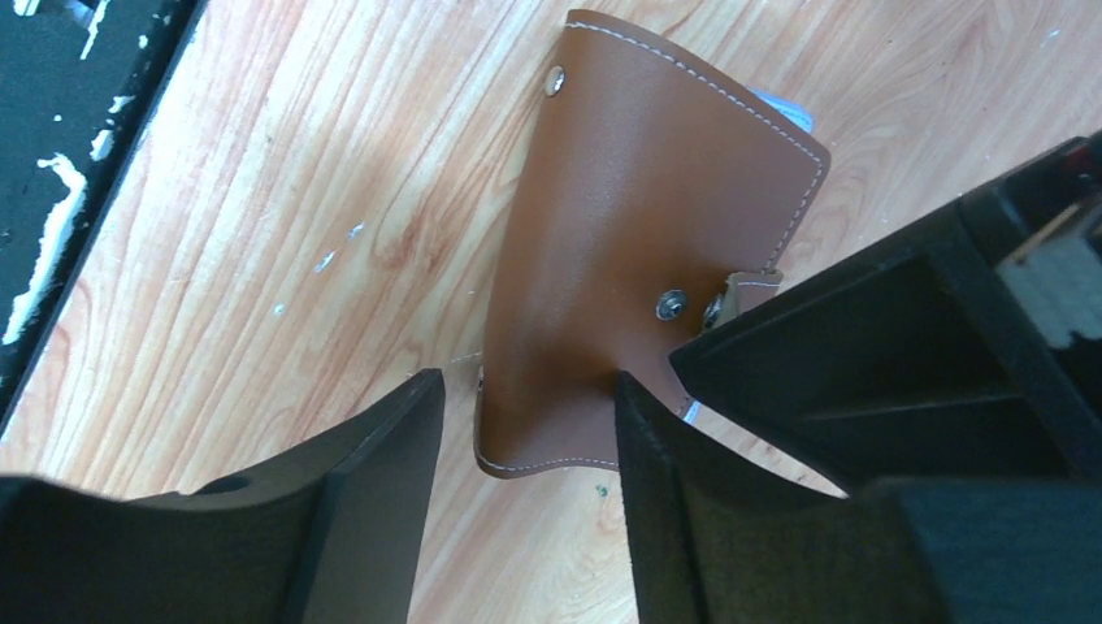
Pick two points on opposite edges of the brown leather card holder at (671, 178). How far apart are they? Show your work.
Physical span ≈ 11.0 cm
Edges: (561, 466), (708, 64)
Apparent span = sqrt((708 - 561)^2 + (466 - 64)^2) = 428 px
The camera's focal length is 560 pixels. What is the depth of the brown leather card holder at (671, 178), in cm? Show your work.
Distance = focal length * physical span / apparent span = 560 * 11.0 / 428 = 14.4 cm
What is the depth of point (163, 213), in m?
0.124
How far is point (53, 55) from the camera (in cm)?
10.9
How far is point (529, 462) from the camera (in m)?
0.154
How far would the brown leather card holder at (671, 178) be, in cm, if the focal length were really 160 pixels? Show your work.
Distance = focal length * physical span / apparent span = 160 * 11.0 / 428 = 4.1 cm
